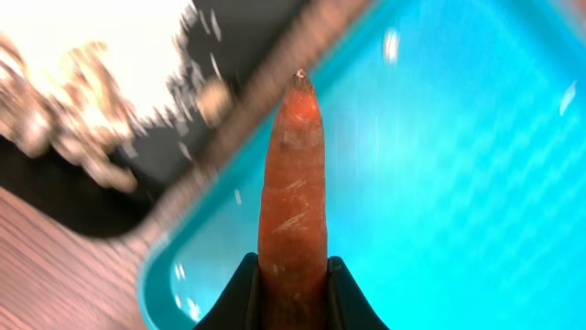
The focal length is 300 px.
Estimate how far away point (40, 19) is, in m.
0.15
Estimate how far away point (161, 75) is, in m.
0.17
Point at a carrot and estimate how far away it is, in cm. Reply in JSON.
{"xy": [291, 228], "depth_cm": 8.0}
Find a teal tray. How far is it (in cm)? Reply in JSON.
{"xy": [454, 122], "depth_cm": 18.4}
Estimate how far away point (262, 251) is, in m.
0.08
